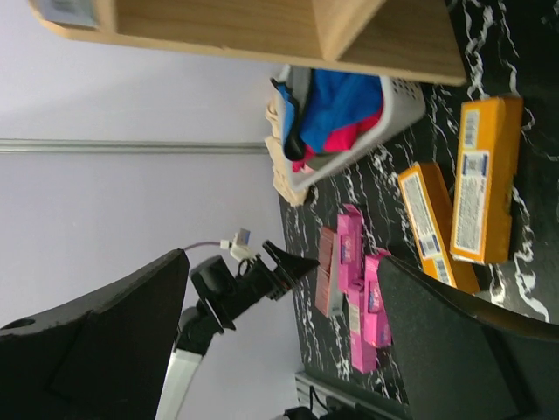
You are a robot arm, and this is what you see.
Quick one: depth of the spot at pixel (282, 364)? I'd estimate 103.6 cm.
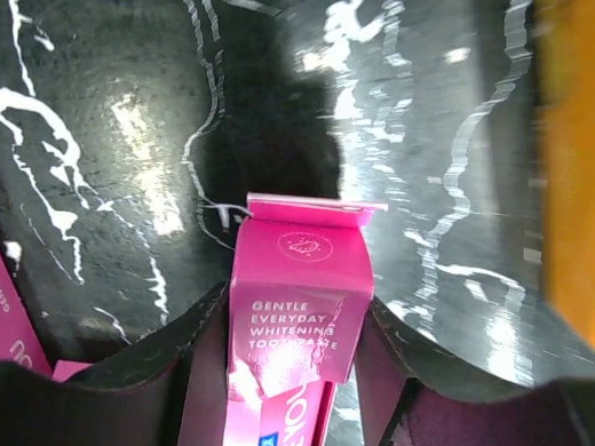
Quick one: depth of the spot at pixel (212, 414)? I'd estimate 10.0 cm.
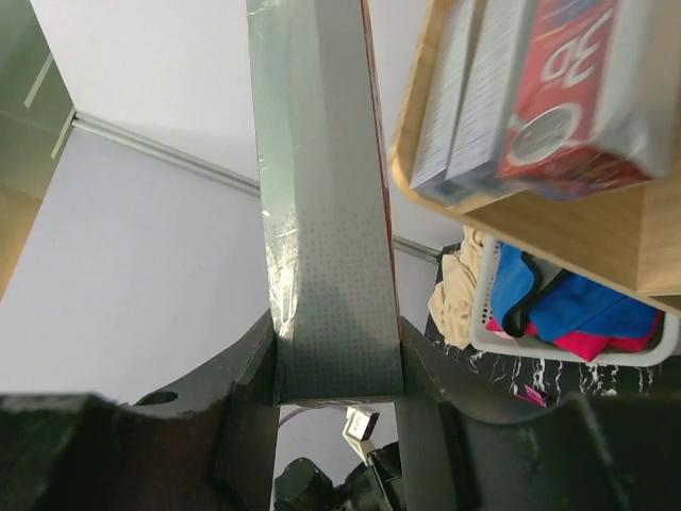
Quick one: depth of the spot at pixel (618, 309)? I'd estimate 48.8 cm.
